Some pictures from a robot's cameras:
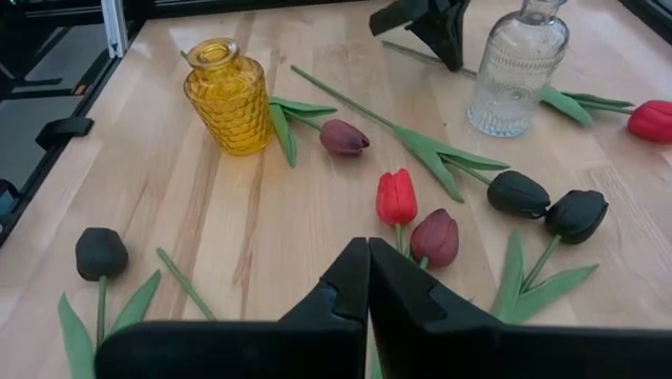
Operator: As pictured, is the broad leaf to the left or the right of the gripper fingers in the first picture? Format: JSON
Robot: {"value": "left"}
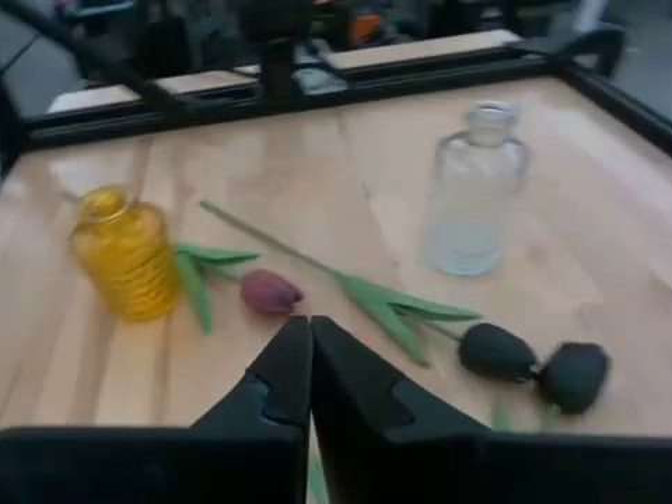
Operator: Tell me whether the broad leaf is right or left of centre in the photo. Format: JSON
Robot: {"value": "left"}
